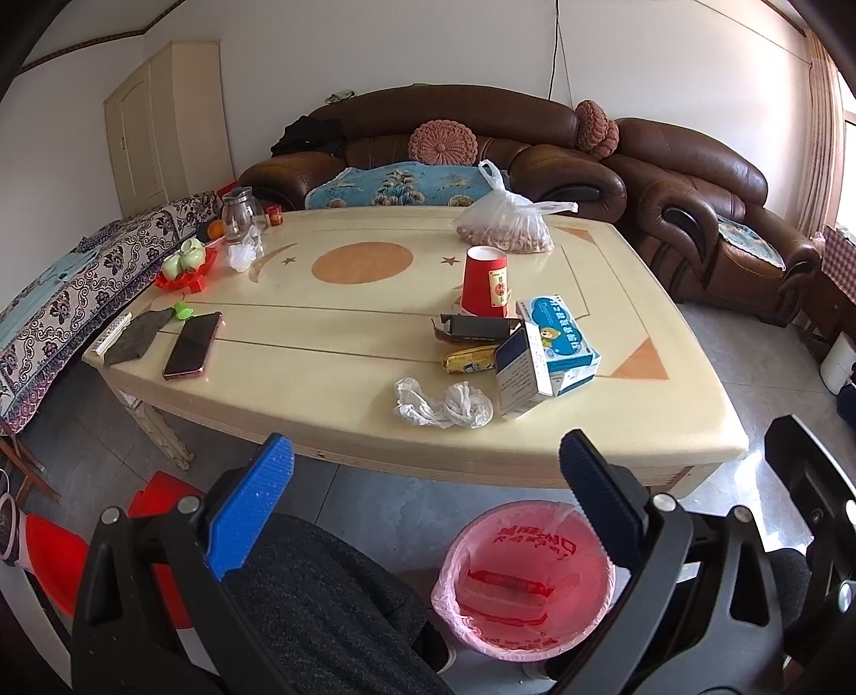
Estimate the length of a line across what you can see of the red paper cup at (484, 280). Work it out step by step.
Real size ≈ 5.7 cm
Edges: (464, 279), (507, 283)
Size in pixels = sqrt((507 - 464)^2 + (283 - 279)^2) = 43 px
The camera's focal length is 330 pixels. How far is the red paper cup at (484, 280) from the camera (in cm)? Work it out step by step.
Distance = focal length * real size / size in pixels = 330 * 5.7 / 43 = 43.7 cm
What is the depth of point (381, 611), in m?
0.26
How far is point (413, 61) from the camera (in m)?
1.51
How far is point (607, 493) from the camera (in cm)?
7.5
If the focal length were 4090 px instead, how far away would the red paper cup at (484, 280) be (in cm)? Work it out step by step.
Distance = focal length * real size / size in pixels = 4090 * 5.7 / 43 = 542.2 cm
